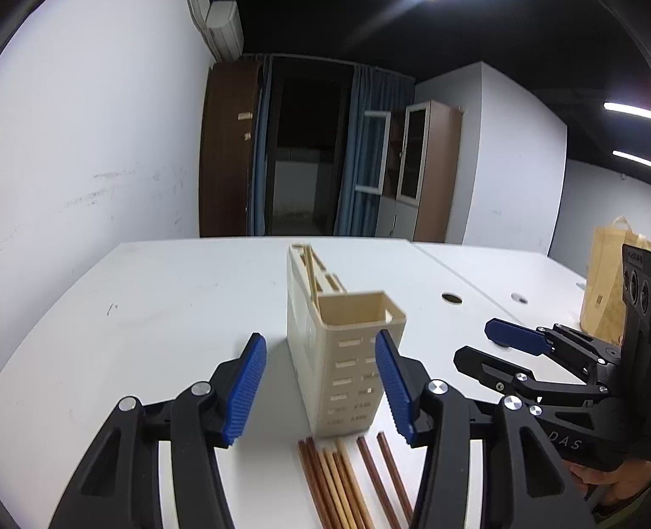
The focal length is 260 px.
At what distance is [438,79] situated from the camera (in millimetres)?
2082

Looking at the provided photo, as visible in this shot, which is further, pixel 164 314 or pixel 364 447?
pixel 164 314

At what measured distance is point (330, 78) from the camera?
2.481 m

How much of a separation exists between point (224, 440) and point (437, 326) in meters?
0.465

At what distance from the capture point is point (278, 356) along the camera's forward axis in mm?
349

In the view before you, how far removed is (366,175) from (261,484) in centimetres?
302.8

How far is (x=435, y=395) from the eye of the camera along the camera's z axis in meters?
0.067

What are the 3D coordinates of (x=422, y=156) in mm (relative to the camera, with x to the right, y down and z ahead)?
(836, -944, 2014)

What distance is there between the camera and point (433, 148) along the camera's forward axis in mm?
1932

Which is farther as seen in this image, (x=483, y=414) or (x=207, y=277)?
(x=207, y=277)

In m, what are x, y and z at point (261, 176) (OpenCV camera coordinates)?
(-0.708, -0.983, 2.749)

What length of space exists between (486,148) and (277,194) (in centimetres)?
256.0

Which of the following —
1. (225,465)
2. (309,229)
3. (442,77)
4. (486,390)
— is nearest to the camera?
(225,465)

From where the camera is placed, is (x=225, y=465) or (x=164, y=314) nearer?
(x=225, y=465)

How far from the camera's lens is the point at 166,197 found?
1.213 metres

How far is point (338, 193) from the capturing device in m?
3.079

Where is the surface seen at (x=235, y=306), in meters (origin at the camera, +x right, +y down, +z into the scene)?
(-0.165, 0.076, 0.457)

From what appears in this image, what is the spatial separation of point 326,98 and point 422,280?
286.5cm

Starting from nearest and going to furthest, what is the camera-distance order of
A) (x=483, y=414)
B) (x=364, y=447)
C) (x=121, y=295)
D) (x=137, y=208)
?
(x=483, y=414), (x=364, y=447), (x=121, y=295), (x=137, y=208)

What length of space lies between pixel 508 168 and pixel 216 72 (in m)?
2.637

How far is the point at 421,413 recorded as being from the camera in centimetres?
6.6

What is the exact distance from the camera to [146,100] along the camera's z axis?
29.74 inches

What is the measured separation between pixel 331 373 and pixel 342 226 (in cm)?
292.3
